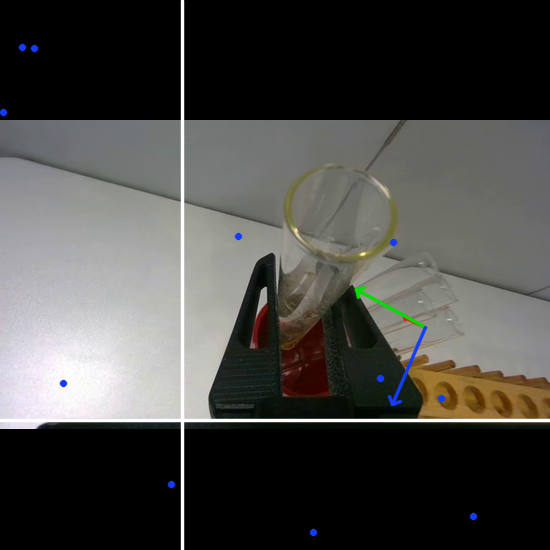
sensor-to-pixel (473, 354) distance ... 37 cm
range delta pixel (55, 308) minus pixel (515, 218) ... -7 cm
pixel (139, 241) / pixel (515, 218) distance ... 45 cm
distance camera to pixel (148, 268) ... 30 cm
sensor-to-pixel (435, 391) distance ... 23 cm
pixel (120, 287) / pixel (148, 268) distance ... 3 cm
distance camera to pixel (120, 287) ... 28 cm
